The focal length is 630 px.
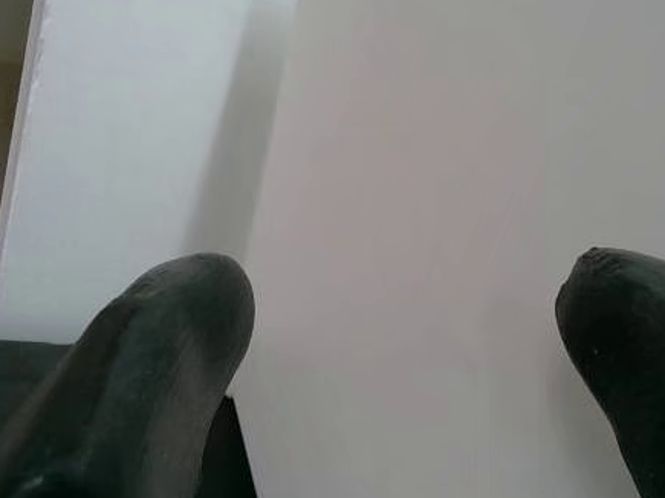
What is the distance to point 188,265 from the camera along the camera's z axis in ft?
0.31

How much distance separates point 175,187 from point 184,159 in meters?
0.02

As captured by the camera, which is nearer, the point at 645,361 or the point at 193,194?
the point at 645,361

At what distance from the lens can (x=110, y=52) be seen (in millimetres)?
422

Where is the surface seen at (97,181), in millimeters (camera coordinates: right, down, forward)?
(-175, -51, 465)

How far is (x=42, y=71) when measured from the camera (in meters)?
0.42

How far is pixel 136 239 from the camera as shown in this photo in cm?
49.4

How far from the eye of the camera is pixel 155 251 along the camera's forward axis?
0.50m

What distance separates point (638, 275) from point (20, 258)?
18.85 inches

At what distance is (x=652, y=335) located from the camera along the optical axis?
7.5cm

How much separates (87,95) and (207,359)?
1.327 ft

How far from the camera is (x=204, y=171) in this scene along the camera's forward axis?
479 mm

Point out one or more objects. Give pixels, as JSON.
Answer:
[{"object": "white tabletop panel", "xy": [503, 266]}]

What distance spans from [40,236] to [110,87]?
0.413ft

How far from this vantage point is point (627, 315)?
80 millimetres

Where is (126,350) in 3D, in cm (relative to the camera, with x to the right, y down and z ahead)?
(-2.2, 1.1, 6.6)
